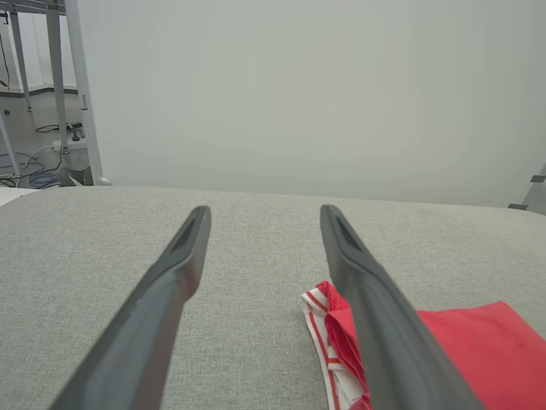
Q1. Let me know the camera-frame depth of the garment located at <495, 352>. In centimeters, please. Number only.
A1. 23.9

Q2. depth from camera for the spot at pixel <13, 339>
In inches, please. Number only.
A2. 8.3

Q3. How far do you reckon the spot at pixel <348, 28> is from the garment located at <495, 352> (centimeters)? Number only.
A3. 60.0

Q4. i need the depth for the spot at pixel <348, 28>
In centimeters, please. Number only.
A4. 57.6

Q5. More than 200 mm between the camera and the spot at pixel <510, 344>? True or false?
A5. true

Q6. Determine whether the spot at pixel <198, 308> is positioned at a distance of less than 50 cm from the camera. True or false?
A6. true

